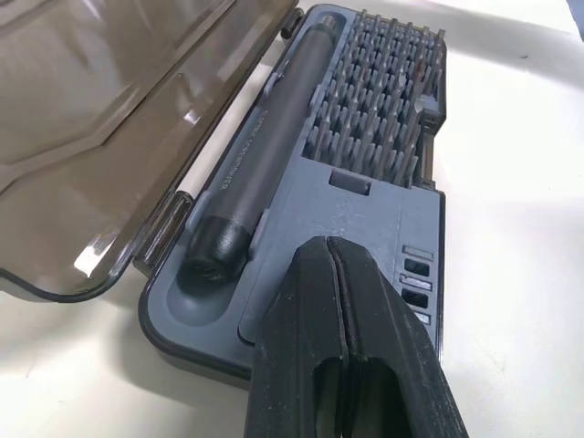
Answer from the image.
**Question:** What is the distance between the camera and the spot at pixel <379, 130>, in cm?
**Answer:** 14 cm

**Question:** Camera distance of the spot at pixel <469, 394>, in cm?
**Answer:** 11 cm

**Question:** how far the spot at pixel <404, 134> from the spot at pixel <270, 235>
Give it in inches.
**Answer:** 3 in

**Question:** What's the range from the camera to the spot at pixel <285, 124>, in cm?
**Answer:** 13 cm

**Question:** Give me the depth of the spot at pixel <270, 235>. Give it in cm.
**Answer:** 11 cm

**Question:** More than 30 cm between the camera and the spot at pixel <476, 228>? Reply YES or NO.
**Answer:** NO

